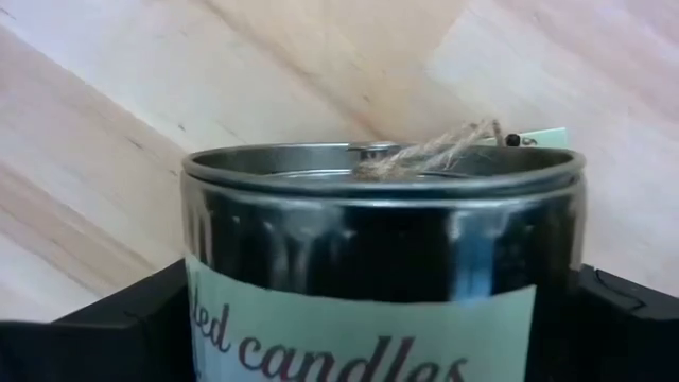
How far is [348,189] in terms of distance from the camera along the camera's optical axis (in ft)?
0.160

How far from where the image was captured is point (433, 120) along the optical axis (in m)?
0.101

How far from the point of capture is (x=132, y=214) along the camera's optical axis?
119 mm

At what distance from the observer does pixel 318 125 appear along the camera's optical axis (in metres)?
0.105

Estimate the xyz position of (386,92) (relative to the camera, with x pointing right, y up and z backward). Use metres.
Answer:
(0.014, 0.029, -0.101)

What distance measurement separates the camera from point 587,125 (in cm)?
9.7

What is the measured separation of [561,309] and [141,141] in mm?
124

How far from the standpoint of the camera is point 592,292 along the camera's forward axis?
0.067 metres

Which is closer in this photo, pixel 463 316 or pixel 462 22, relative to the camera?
pixel 463 316

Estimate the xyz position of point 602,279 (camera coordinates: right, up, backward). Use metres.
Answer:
(0.056, -0.019, -0.073)

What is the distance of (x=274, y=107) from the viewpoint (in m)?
0.106

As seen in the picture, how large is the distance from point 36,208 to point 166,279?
0.089 meters

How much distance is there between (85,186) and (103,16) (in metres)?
0.056

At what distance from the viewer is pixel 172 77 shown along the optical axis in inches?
4.26

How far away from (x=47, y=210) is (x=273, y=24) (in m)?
0.105

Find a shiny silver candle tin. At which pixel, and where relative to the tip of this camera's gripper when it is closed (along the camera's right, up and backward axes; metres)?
(383, 264), offset (-0.004, 0.008, 0.060)

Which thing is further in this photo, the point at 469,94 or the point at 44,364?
the point at 469,94

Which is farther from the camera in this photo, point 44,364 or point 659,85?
point 659,85
